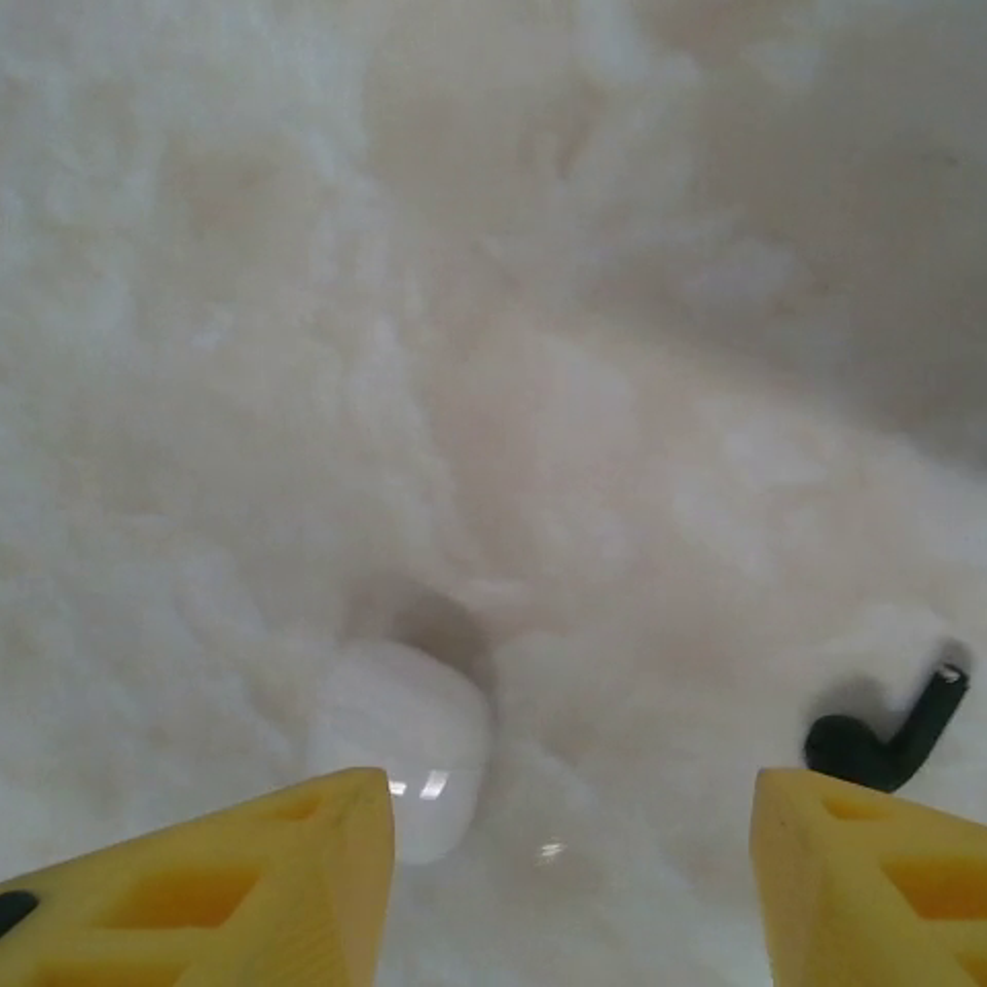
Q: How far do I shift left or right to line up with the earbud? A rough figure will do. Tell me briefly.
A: For the earbud: 50 millimeters to the right.
